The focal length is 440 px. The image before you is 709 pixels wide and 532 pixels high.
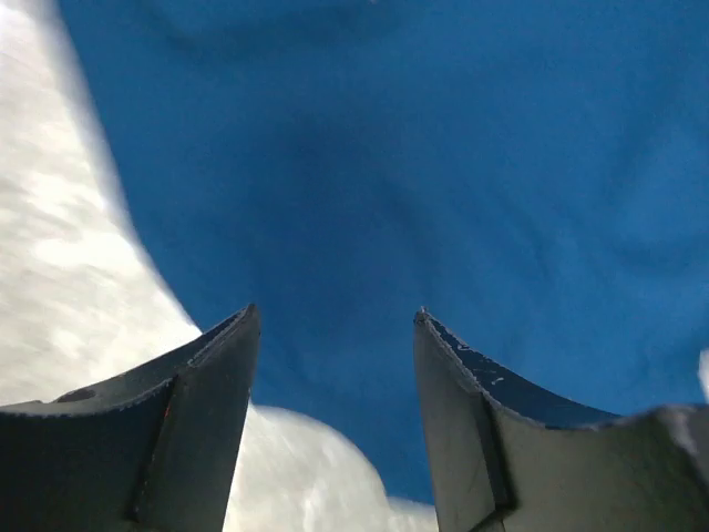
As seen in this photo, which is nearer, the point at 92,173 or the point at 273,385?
the point at 92,173

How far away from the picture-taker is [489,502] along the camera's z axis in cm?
6.8

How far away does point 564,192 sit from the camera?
0.316 meters

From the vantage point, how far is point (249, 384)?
0.139 metres

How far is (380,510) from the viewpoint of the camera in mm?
351

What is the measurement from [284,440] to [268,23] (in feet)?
0.905

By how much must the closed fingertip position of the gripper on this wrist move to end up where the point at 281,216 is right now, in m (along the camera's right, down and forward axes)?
(-0.039, -0.051, 0.128)

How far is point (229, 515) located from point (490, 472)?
31.8 cm

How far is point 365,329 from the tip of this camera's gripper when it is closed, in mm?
162

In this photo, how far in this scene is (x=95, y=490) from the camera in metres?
0.061

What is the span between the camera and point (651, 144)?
32.3cm

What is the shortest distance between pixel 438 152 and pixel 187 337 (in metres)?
0.206

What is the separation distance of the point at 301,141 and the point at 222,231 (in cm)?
7.5

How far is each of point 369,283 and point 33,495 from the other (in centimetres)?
25.5

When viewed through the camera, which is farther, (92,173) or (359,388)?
(359,388)

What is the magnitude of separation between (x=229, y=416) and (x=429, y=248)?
0.704 ft

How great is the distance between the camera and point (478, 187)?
0.301 m

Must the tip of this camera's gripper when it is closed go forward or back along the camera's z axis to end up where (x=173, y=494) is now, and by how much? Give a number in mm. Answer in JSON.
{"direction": "back", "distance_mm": 68}

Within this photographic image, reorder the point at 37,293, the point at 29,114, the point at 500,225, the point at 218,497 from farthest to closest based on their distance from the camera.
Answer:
the point at 500,225 → the point at 37,293 → the point at 29,114 → the point at 218,497

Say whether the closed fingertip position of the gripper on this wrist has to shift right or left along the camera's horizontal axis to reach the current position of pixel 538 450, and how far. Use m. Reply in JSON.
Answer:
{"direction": "right", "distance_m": 0.027}

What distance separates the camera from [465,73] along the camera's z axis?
11.06 inches

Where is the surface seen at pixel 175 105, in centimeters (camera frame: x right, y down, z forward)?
(-10.3, -9.4, 24.9)

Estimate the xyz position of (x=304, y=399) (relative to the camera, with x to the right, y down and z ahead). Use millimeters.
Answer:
(-35, 94, 312)

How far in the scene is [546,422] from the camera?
6.0cm

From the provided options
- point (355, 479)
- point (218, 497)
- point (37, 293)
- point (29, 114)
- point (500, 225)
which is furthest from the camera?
point (355, 479)

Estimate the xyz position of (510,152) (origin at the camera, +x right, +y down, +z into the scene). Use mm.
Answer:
(109, -81, 299)

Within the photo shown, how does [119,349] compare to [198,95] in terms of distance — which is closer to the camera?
[198,95]
